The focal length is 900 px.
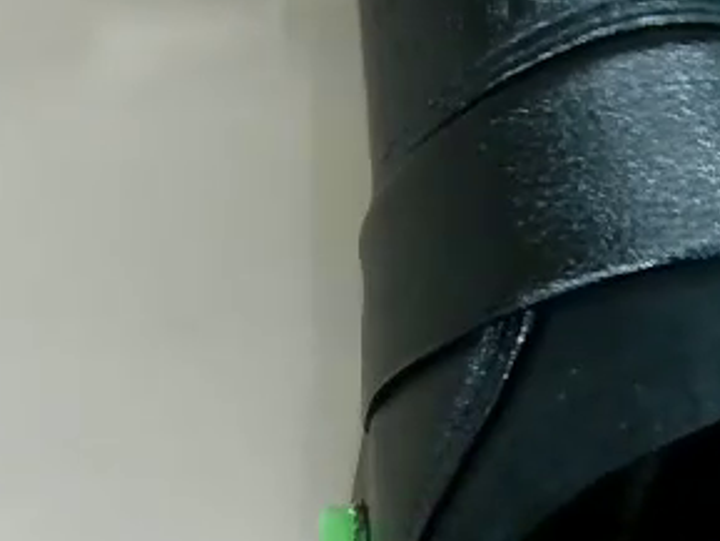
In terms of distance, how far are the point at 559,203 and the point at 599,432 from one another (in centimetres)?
2.4

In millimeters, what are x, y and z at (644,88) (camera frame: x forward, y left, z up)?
(97, -32, 20)

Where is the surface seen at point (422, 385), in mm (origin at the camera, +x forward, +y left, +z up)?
(102, -7, -13)

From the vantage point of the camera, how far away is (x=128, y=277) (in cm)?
16.6

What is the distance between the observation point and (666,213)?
9.1cm

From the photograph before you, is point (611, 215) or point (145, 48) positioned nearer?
point (611, 215)

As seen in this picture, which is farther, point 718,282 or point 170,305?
point 170,305

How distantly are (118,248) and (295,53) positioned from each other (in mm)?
48

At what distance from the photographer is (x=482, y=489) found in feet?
0.312

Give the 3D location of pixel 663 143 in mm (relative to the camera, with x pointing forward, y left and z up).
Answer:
(94, -33, 14)

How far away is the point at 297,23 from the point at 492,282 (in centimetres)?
7.9

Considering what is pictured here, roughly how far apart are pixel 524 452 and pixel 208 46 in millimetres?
95

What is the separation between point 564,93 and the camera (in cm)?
9.9

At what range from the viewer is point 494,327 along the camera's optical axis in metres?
0.095

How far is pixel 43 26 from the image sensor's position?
0.145 m

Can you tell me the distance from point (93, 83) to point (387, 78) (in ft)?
0.201

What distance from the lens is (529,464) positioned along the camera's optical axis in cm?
9.2

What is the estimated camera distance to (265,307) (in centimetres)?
17.4

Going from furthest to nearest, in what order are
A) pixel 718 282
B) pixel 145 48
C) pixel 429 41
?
1. pixel 145 48
2. pixel 429 41
3. pixel 718 282

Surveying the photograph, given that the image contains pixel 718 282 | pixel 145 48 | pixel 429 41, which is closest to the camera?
pixel 718 282

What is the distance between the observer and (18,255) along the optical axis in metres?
0.159

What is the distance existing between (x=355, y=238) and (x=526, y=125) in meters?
0.077

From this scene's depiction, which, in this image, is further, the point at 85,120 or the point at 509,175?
the point at 85,120
